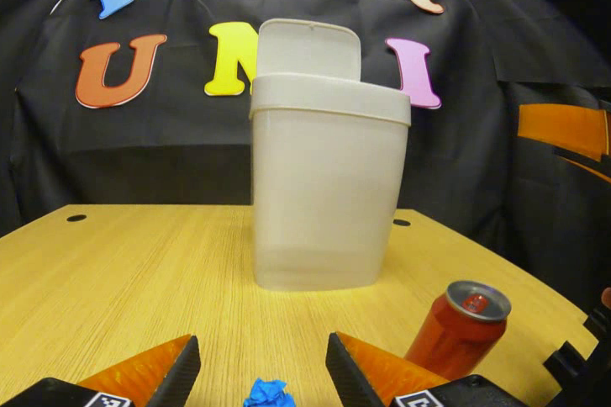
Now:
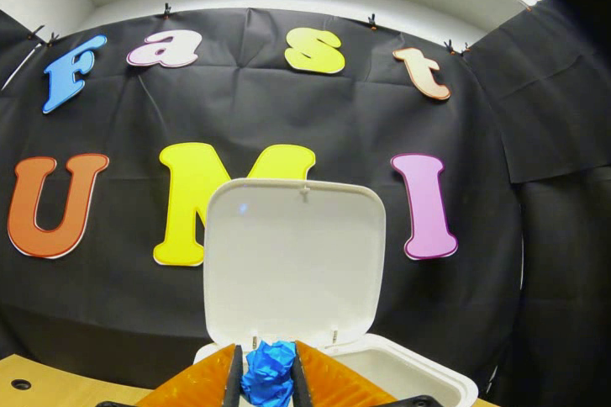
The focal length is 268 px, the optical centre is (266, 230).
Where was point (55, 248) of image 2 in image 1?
[122, 96]
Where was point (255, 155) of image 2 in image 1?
hidden
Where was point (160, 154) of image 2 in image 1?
[209, 29]
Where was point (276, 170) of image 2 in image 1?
hidden
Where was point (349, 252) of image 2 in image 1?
[335, 61]
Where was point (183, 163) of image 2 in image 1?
[227, 33]
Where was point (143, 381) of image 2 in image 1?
[188, 193]
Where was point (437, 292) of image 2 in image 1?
[430, 141]
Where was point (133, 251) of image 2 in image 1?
[188, 88]
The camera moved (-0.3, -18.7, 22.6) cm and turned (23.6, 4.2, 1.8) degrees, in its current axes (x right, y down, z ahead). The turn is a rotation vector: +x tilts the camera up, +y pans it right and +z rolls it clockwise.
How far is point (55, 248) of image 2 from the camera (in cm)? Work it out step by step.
In image 1: (122, 96)
Lens distortion: too large to triangulate
Depth by eye: about 45.3 cm
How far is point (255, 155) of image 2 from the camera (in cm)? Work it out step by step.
In image 1: hidden, so can't triangulate
Depth by eye: about 56.7 cm
